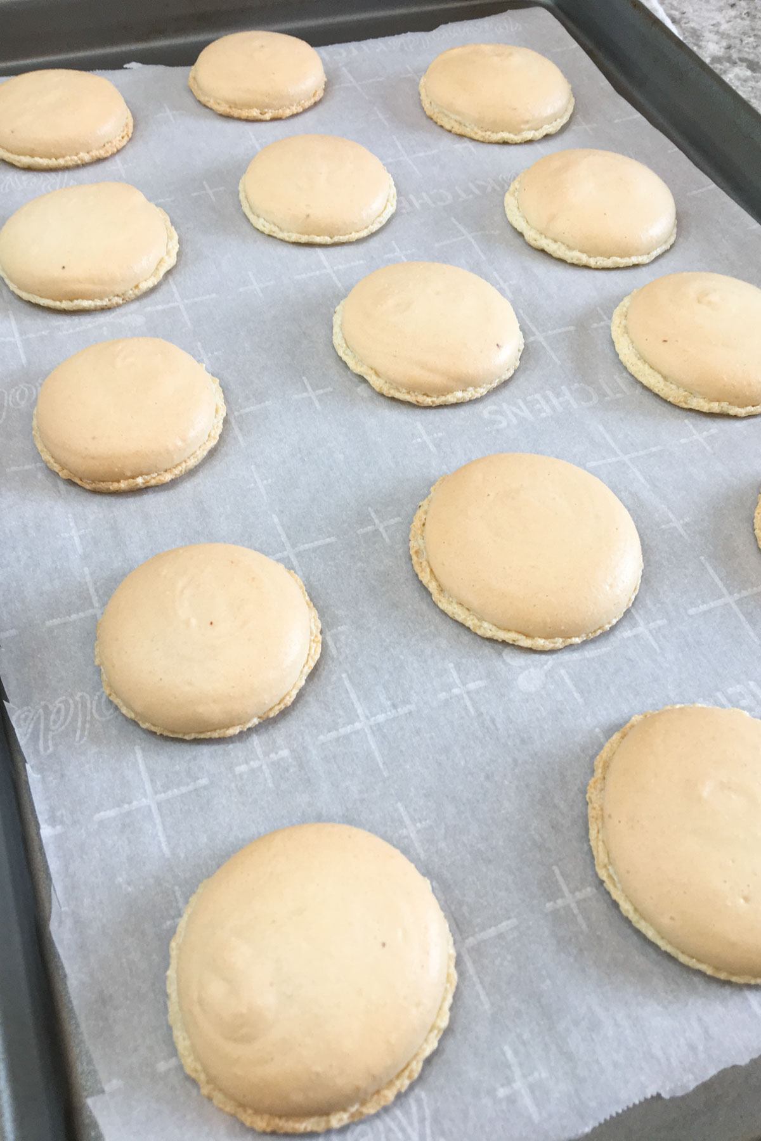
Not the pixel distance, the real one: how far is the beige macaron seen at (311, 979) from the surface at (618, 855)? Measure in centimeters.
5.1 centimeters
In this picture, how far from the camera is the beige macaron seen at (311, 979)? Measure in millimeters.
171 millimeters
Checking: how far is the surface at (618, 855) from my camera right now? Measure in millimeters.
189 millimeters
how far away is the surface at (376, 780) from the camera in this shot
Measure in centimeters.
19.8 centimeters
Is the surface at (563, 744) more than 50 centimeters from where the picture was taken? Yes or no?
no
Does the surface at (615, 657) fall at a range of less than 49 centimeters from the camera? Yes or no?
yes
